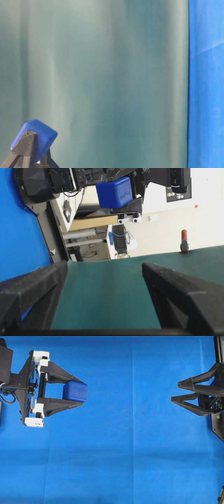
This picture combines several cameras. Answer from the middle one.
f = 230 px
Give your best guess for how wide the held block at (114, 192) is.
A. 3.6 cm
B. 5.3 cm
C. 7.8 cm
B
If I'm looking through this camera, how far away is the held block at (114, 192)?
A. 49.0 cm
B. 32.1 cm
B
